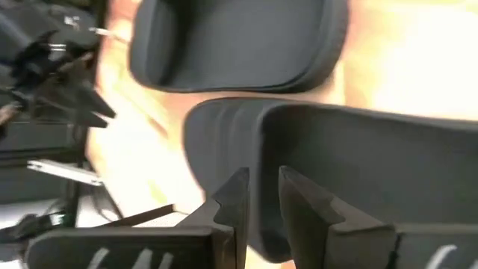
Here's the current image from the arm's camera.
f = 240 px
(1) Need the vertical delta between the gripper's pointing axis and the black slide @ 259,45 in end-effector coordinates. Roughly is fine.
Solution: up by 6 cm
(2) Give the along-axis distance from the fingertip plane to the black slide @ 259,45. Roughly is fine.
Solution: 7 cm
